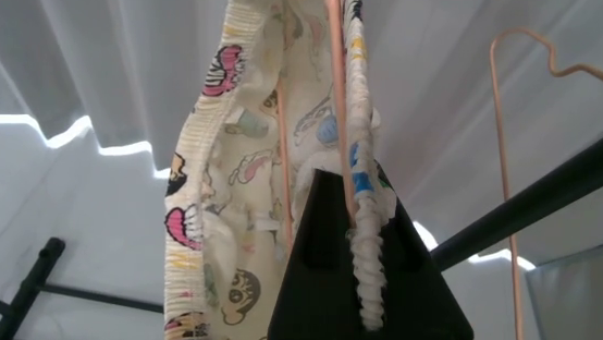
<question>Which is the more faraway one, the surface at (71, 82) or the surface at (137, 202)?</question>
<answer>surface at (137, 202)</answer>
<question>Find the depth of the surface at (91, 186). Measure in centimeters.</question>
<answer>110.6</answer>
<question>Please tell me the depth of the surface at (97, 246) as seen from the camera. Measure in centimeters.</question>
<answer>103.1</answer>
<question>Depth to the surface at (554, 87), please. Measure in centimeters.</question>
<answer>64.3</answer>
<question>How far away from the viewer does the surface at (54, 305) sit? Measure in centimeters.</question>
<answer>93.9</answer>
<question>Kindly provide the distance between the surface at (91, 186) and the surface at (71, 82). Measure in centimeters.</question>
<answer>32.4</answer>
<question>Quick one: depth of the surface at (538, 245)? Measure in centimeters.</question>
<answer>118.7</answer>
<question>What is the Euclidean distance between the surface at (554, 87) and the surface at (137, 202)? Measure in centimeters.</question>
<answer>112.5</answer>
